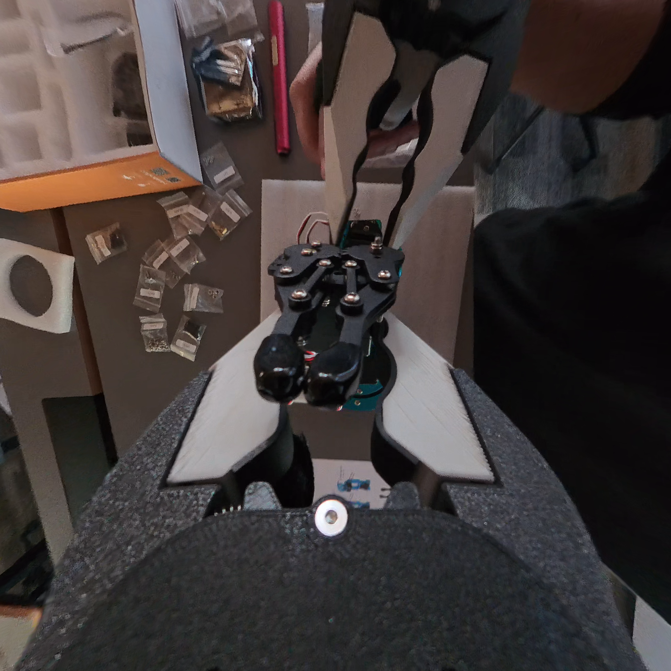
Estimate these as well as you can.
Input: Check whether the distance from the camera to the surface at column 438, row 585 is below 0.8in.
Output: No.
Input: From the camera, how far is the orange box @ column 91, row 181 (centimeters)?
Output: 34.3
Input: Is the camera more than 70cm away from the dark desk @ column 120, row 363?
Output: No.
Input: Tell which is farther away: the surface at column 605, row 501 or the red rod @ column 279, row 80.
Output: red rod @ column 279, row 80
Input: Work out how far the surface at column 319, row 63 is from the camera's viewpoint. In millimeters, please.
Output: 152
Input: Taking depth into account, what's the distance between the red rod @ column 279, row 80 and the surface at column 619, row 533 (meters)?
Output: 0.568
